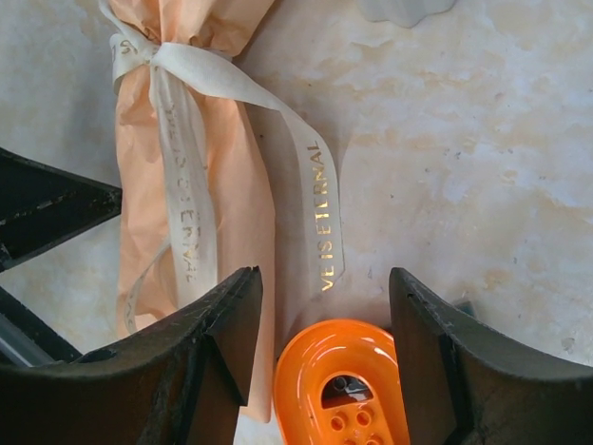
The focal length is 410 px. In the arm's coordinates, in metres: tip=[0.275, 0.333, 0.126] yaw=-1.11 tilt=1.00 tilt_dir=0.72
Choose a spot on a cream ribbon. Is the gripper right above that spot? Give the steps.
Cream ribbon: at (185, 67)
Going straight down, the gripper lands at: (389, 267)
Gap right in the image ~ -0.089 m
Gap up in the image ~ 0.106 m
Image right, in the arm's axes = (cos(yaw), sin(yaw)) = (cos(-1.11), sin(-1.11)) = (0.445, -0.896)
Image up, in the arm's axes = (-sin(yaw), cos(yaw)) = (0.896, 0.445)
Move = gap right * image right + gap up * image up = -0.089 * (0.445, -0.896) + 0.106 * (0.896, 0.445) = (0.055, 0.127) m
Goal = tip + move = (0.275, 0.333) + (0.055, 0.127) = (0.330, 0.460) m
Distance to move = sqrt(0.055**2 + 0.127**2) = 0.138 m
Lined up (within 0.02 m)? 0.138 >= 0.02, so no
